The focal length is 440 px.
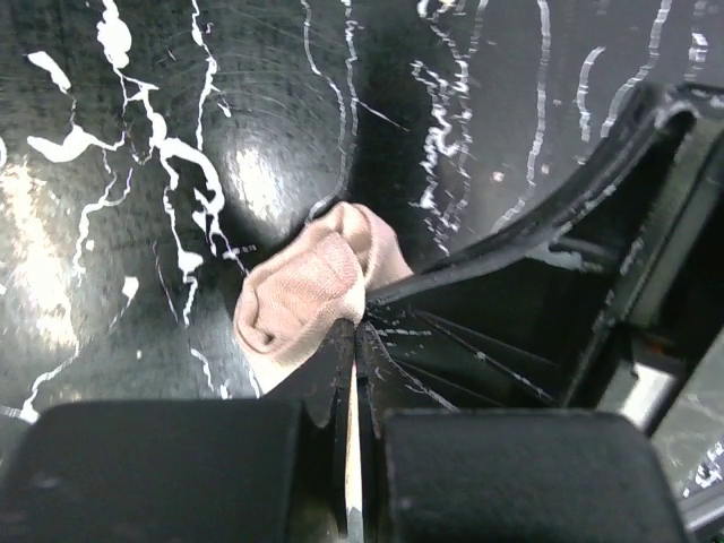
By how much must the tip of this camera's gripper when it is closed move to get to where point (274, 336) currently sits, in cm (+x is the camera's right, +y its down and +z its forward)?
(-2.9, 0.2, 0.2)

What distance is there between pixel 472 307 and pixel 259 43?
0.354ft

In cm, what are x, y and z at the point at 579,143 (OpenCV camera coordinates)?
(10.4, -6.4, 21.0)

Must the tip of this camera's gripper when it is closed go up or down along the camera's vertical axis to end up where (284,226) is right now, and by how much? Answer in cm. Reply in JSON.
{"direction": "up", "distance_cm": 3.8}

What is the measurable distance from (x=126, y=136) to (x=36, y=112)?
0.02 metres

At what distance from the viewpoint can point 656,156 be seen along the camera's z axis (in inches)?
3.15

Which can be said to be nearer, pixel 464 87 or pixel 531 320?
pixel 531 320

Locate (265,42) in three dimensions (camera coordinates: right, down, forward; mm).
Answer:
(-32, -76, 143)

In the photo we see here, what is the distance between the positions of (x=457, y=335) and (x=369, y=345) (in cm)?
2.8

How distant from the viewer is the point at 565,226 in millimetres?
95

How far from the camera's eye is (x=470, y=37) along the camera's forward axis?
17.1 centimetres

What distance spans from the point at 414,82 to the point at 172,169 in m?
0.09

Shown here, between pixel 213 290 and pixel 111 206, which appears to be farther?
pixel 213 290

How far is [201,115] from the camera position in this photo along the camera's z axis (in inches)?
5.61

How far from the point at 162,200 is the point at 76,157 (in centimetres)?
2.7

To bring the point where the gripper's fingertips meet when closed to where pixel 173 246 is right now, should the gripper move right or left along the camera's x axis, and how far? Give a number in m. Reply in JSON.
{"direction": "left", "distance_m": 0.064}

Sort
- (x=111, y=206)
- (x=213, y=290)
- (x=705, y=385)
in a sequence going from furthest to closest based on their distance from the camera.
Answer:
1. (x=213, y=290)
2. (x=111, y=206)
3. (x=705, y=385)

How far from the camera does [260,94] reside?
0.485 feet

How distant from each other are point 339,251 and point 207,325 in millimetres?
59

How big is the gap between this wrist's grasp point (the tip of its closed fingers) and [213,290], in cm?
5.7

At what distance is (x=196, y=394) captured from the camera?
172 millimetres

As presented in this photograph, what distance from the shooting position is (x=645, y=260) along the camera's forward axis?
8.7cm

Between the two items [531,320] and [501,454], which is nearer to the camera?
[501,454]

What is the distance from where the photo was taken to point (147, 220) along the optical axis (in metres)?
0.15

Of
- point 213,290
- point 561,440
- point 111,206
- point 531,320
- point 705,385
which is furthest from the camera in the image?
point 213,290

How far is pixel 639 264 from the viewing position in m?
0.09

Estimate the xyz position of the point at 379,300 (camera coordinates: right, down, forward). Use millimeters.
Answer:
(5, 8, 143)
